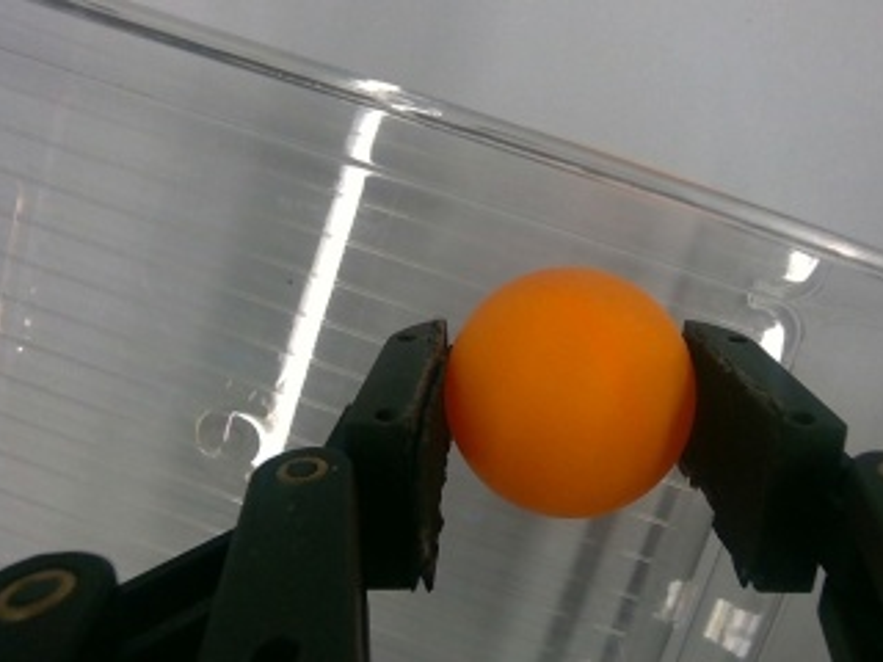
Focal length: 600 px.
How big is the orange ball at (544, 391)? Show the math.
Actual size ≈ 3.5 cm
Endpoints: (445, 391), (693, 391)
Size in pixels = 693 - 445 = 248 px
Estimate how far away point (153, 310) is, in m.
0.162
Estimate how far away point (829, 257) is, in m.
0.147
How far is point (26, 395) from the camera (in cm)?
16.9
